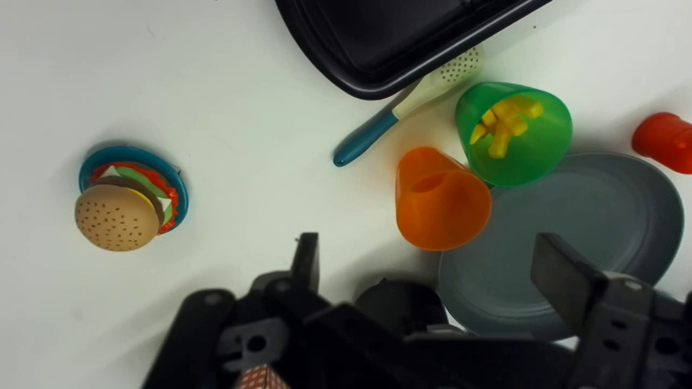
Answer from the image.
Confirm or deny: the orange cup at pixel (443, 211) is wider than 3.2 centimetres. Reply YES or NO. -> YES
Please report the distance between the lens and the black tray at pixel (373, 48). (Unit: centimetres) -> About 33.3 centimetres.
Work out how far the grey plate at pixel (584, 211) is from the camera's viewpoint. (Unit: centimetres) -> The camera is 42.6 centimetres from the grey plate at pixel (584, 211).
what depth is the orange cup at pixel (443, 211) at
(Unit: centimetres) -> It's about 37.7 centimetres away.
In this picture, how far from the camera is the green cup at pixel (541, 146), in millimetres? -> About 324 millimetres from the camera.
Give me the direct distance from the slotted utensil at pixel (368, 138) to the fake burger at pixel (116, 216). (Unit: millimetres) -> It comes to 222 millimetres.
